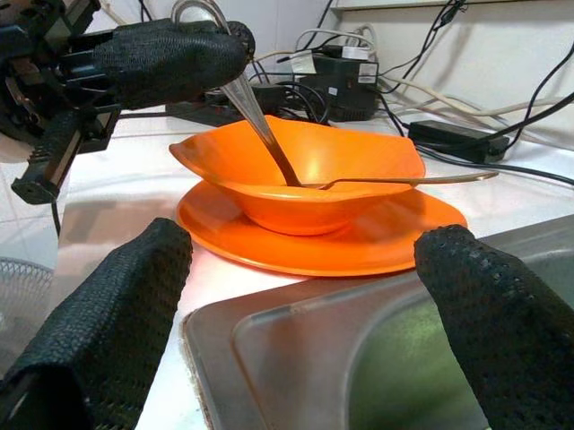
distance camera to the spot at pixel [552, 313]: 6.2 centimetres.
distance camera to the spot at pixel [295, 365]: 17.4 centimetres.
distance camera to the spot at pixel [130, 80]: 14.3 centimetres.
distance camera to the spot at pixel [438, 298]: 9.0 centimetres.
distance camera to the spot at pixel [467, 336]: 7.9 centimetres.
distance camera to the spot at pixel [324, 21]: 80.7 centimetres.
